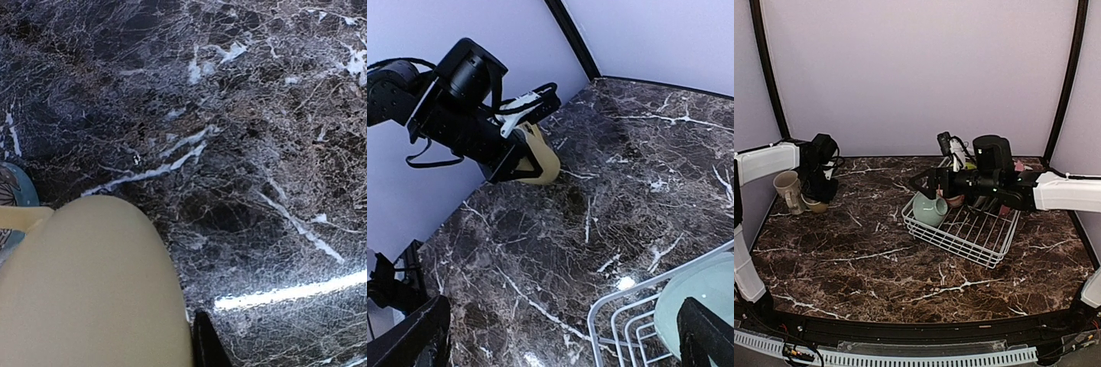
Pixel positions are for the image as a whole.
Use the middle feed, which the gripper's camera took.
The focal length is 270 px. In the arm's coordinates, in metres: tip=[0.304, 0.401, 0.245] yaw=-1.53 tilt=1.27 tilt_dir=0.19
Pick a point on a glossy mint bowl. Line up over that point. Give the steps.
Glossy mint bowl: pixel (718, 293)
Spot straight below the gripper: (658, 359)
Error right in the picture: about 0.071 m
Error up in the picture: about 0.029 m
Picture right, in the arm's axes = (cos(yaw), sin(yaw)) = (cos(-1.53), sin(-1.53)) = (0.041, -0.999)
Picture up, in the arm's axes = (-sin(yaw), cos(yaw)) = (0.999, 0.041)
Move = error right * picture right + error up * picture up = 0.071 * (0.041, -0.999) + 0.029 * (0.999, 0.041) = (0.032, -0.070) m
Target = tip + move = (0.304, 0.401) + (0.032, -0.070) = (0.336, 0.331) m
Length of the move = sqrt(0.032^2 + (-0.070)^2) = 0.077 m
Lined up before moving (within 0.02 m)? 0.077 >= 0.02, so no
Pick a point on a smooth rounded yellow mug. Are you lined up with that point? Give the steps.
Smooth rounded yellow mug: pixel (538, 159)
Spot straight below the gripper: (658, 359)
Error right in the picture: about -0.107 m
Error up in the picture: about 0.286 m
Picture right, in the arm's axes = (cos(yaw), sin(yaw)) = (cos(-1.53), sin(-1.53)) = (0.041, -0.999)
Picture up, in the arm's axes = (-sin(yaw), cos(yaw)) = (0.999, 0.041)
Move = error right * picture right + error up * picture up = -0.107 * (0.041, -0.999) + 0.286 * (0.999, 0.041) = (0.281, 0.119) m
Target = tip + move = (0.304, 0.401) + (0.281, 0.119) = (0.585, 0.520) m
Length of the move = sqrt(0.281^2 + 0.119^2) = 0.305 m
Lined up (within 0.02 m)? 0.305 >= 0.02, so no
